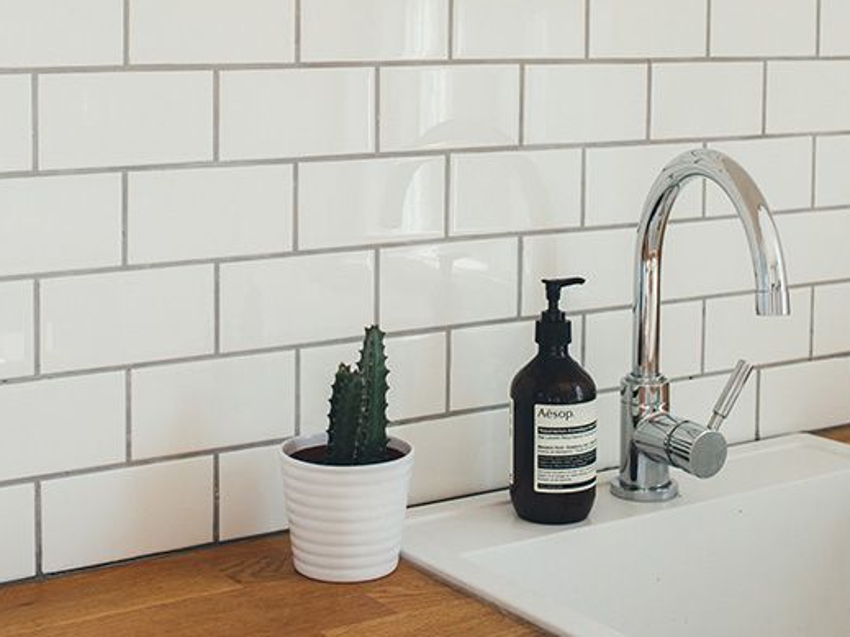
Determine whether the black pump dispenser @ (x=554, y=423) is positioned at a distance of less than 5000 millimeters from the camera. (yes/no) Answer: Yes.
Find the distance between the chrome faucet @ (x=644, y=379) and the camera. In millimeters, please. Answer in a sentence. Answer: In camera coordinates, the chrome faucet @ (x=644, y=379) has a depth of 2213 millimeters.
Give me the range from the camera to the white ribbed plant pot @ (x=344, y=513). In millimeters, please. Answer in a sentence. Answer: Looking through the camera, the white ribbed plant pot @ (x=344, y=513) is about 1973 millimeters away.
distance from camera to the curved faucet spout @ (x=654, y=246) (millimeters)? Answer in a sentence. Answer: The camera is separated from the curved faucet spout @ (x=654, y=246) by 2204 millimeters.
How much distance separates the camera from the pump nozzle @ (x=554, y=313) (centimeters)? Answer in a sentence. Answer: The distance between the lens and the pump nozzle @ (x=554, y=313) is 212.6 centimeters.
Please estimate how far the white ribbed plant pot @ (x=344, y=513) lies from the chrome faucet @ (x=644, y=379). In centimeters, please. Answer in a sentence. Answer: The segment joining the white ribbed plant pot @ (x=344, y=513) and the chrome faucet @ (x=644, y=379) has a length of 37.0 centimeters.
